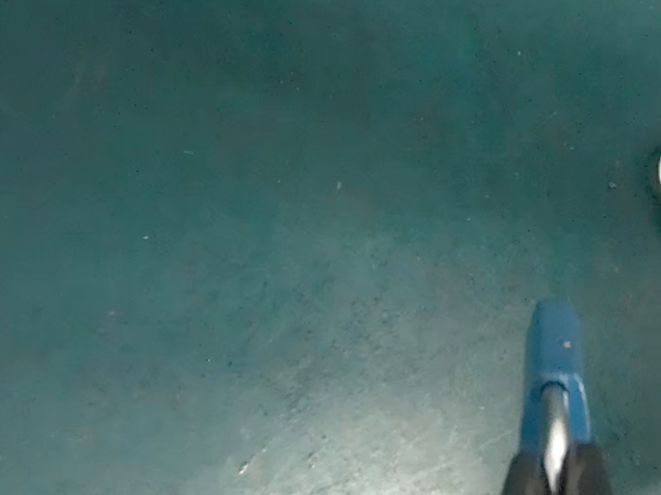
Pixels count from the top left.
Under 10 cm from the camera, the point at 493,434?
No
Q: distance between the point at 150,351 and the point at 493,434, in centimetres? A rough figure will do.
12 cm
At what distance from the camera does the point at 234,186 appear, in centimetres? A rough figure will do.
23 cm
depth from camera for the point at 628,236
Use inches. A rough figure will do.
10 in
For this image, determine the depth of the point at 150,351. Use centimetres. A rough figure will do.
23 cm
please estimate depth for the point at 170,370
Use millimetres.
233 mm
